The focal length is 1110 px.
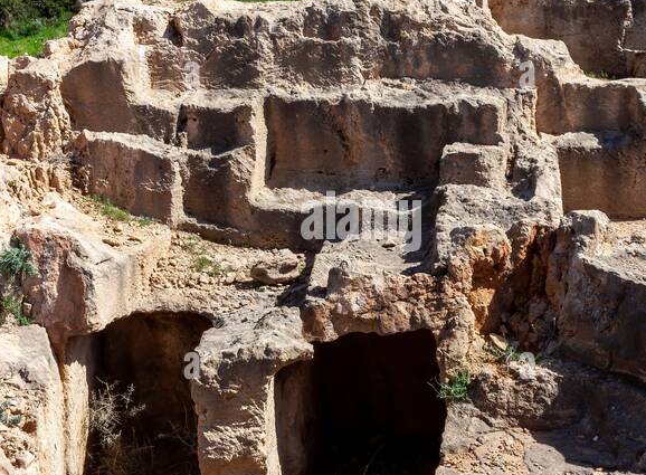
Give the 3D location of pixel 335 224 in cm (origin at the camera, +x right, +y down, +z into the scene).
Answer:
(10, -10, 857)

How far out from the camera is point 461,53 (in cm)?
905

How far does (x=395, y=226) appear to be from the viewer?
27.5 feet

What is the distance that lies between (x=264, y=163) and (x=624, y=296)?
329cm

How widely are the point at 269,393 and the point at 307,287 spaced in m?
0.79

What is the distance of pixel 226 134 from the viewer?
9.04 metres

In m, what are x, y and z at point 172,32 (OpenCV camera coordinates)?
(-1.27, -1.73, 9.49)

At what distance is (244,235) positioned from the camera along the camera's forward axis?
349 inches

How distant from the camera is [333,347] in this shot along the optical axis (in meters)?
9.25

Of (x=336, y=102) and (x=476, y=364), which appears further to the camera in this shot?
(x=336, y=102)

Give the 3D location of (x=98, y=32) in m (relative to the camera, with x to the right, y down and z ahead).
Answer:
(-1.88, -1.72, 9.46)

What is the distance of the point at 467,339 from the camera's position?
7.46m

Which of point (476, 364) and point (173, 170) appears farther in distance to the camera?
point (173, 170)

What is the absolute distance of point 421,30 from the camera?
9101 millimetres

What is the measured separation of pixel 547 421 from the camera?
7.16m

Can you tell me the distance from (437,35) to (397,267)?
240cm

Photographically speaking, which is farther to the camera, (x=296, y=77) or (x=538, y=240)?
(x=296, y=77)

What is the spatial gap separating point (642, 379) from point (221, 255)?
3428 mm

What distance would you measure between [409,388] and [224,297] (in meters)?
1.78

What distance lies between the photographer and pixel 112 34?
30.7ft

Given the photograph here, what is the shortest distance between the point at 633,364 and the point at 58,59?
5326 millimetres
